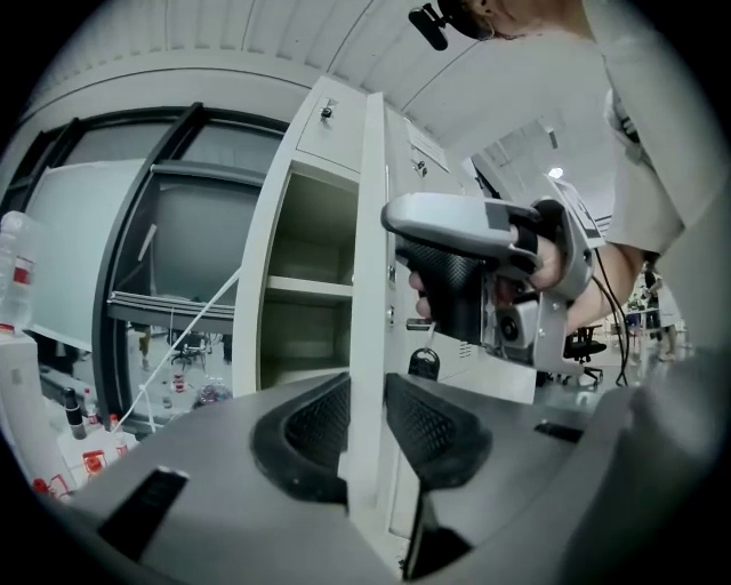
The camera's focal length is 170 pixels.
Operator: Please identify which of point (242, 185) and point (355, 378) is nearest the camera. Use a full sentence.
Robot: Of point (355, 378) and point (242, 185), the one nearer the lens is point (355, 378).
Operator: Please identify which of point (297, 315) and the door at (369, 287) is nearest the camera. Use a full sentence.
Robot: Of the door at (369, 287) and point (297, 315), the one nearer the lens is the door at (369, 287).
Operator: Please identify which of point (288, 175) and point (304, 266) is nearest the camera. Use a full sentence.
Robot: Of point (304, 266) and point (288, 175), the one nearer the lens is point (288, 175).
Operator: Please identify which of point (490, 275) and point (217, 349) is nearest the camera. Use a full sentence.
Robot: Of point (217, 349) and point (490, 275), the one nearer the lens is point (490, 275).
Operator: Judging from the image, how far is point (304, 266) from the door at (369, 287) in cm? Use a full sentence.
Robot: The distance from point (304, 266) to the door at (369, 287) is 57.1 cm.
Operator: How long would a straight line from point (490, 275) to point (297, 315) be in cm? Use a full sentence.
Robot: A straight line from point (490, 275) to point (297, 315) would be 57.2 cm long.
